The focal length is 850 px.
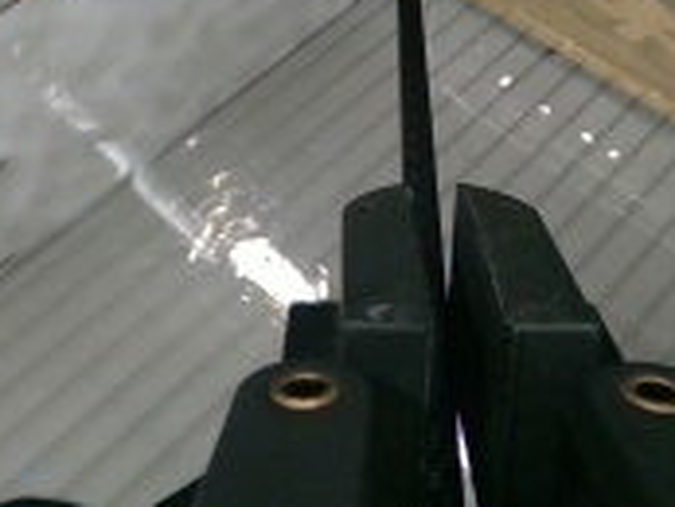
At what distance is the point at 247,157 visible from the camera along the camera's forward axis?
0.239 m

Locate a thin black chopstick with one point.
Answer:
(407, 17)

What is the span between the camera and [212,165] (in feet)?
0.783

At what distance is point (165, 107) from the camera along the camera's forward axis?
234mm

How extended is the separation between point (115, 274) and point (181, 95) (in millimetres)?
53

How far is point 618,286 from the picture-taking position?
0.213m

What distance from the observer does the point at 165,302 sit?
0.219 m

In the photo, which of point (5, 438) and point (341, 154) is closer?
point (5, 438)

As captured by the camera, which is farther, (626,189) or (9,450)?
(626,189)

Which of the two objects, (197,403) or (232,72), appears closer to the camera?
(197,403)

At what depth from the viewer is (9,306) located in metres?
0.220

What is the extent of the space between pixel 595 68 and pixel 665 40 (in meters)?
0.022

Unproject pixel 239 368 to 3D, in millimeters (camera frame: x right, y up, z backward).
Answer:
(-24, -28, -209)

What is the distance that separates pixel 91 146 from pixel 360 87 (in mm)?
80

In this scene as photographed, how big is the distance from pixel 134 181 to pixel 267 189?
0.038m

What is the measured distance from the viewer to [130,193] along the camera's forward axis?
23.5 centimetres

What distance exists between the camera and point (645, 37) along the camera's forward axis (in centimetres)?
23.7

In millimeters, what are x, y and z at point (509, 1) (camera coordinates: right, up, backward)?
(54, 80, -262)
